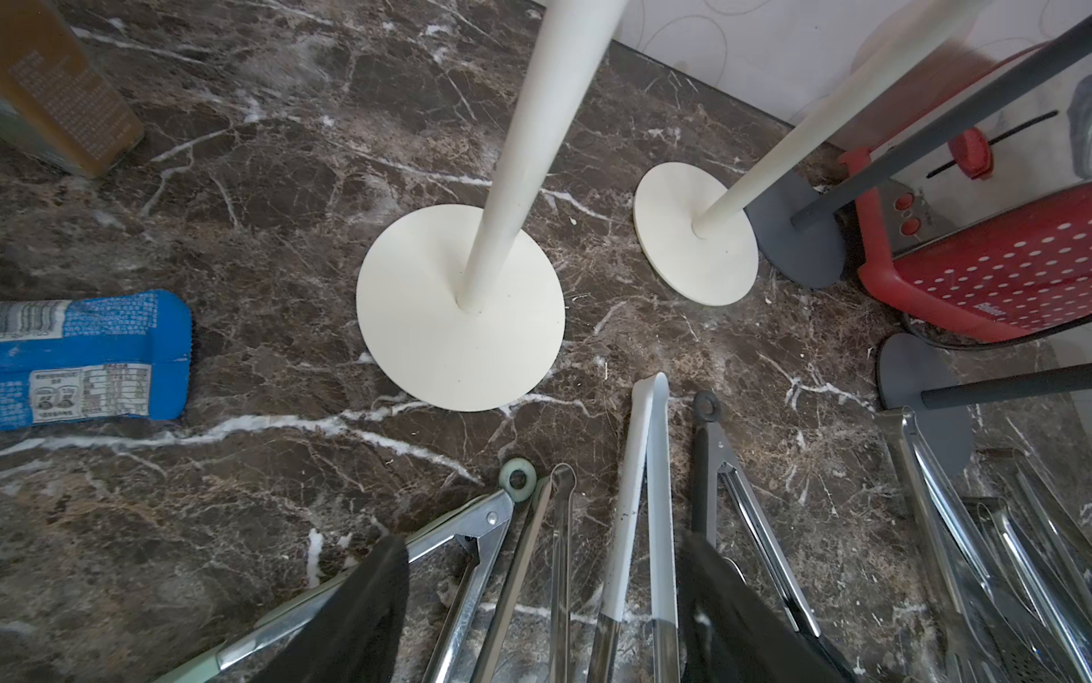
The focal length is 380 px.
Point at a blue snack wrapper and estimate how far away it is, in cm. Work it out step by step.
Pixel: (92, 357)
Endpoints: (90, 299), (98, 417)
Apparent size = sqrt((98 - 90)**2 + (417 - 299)**2) = 118 px
Physical size ~ 5.4 cm
Distance = focal length * physical size / apparent size = 380 * 5.4 / 118 = 17.4 cm
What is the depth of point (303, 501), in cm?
20.0
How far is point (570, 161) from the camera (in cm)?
33.2
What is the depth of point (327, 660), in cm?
6.1
